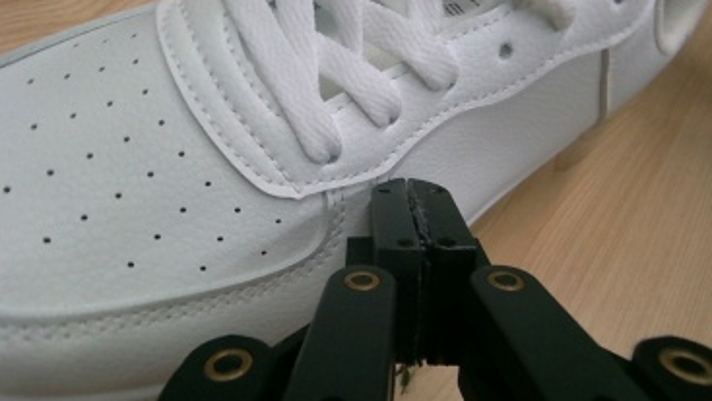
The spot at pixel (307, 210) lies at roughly 4.0 inches from the camera.
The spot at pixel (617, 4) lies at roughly 4.9 inches from the camera.
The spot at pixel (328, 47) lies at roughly 4.0 inches from the camera.
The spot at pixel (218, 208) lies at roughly 3.8 inches from the camera.
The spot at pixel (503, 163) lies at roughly 5.5 inches from the camera.
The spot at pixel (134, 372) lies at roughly 3.6 inches from the camera.
